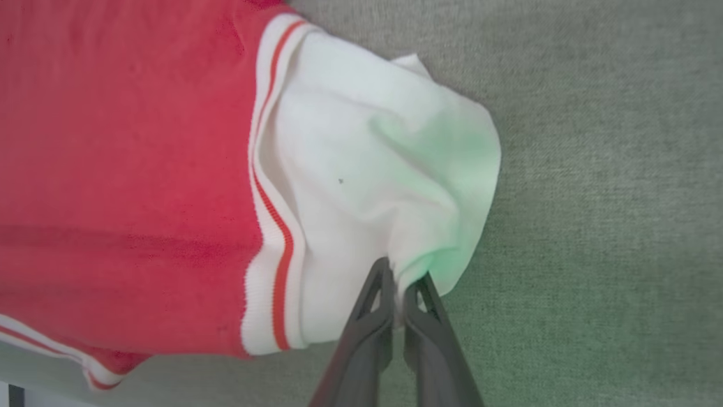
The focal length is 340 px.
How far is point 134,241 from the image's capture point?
185 millimetres

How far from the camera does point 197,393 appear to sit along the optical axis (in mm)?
180

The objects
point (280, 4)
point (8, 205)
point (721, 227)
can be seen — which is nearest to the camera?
point (721, 227)

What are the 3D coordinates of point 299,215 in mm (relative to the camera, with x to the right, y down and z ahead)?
(-24, 5, 140)

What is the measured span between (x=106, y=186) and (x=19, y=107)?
0.102m

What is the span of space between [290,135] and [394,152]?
0.046 meters

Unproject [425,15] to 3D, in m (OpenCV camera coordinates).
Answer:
(0.025, -0.074, 0.135)

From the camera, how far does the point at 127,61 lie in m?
0.195

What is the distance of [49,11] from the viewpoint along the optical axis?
0.719 ft

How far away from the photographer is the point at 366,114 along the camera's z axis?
0.414ft

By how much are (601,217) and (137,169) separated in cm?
21.3

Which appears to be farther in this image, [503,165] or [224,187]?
[224,187]

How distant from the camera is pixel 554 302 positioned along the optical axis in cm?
11.5

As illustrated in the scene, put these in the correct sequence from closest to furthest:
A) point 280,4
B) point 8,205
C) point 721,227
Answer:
1. point 721,227
2. point 280,4
3. point 8,205

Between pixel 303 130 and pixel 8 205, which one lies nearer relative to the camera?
pixel 303 130

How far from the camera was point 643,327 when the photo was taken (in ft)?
0.342

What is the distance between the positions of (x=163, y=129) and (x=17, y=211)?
0.405 ft

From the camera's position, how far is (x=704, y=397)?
0.320 feet

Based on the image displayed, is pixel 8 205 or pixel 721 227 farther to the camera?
pixel 8 205

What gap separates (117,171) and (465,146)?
0.182 meters

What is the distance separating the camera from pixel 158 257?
0.176 metres

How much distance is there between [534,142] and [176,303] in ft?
0.546

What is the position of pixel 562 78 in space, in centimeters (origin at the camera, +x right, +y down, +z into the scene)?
(7.0, -4.4, 11.6)
